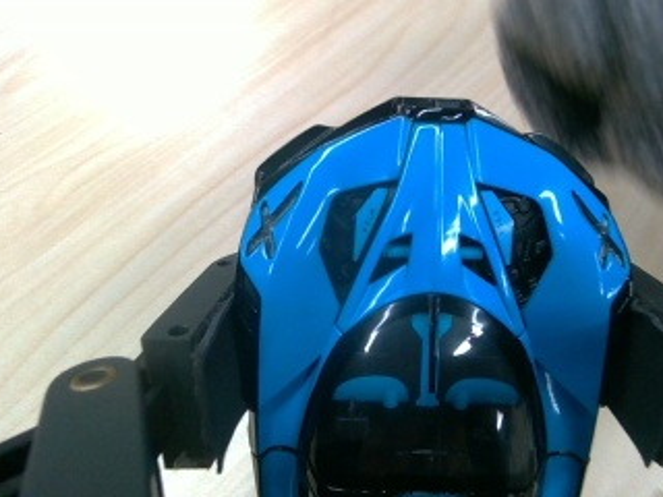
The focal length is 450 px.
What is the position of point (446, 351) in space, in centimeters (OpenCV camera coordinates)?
(1.7, 1.5, 6.6)

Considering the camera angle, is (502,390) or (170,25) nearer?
(502,390)

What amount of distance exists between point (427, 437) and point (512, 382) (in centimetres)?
1.6

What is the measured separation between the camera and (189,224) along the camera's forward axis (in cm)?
20.7

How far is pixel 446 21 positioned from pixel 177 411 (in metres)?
0.256

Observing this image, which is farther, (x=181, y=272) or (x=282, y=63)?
(x=282, y=63)

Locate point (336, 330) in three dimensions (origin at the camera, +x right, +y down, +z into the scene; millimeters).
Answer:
(1, 12, 69)

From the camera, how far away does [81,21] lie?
25.5 centimetres

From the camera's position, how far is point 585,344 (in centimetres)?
6.8

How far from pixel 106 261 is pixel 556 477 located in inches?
7.41

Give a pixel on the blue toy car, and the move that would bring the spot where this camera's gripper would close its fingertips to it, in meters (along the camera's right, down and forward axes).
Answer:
(429, 311), offset (-0.006, 0.002, -0.046)

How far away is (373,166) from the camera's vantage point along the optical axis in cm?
6.7

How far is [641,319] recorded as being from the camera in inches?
2.60

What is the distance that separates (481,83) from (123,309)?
0.205 m

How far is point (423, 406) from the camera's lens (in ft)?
0.221

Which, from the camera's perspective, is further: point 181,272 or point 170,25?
point 170,25

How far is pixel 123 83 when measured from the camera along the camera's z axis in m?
0.238

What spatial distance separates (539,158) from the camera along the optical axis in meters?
0.065
